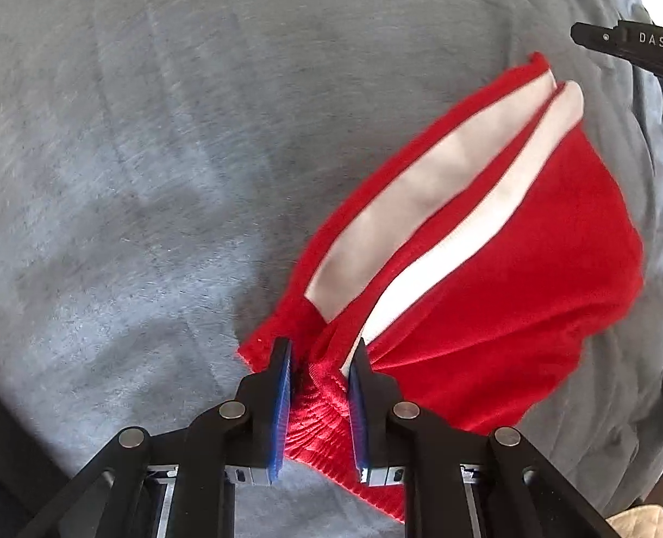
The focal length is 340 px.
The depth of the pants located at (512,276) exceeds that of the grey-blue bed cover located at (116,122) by four centimetres.
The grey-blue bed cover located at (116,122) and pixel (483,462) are eighteen centimetres apart.
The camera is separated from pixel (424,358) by fourteen centimetres.
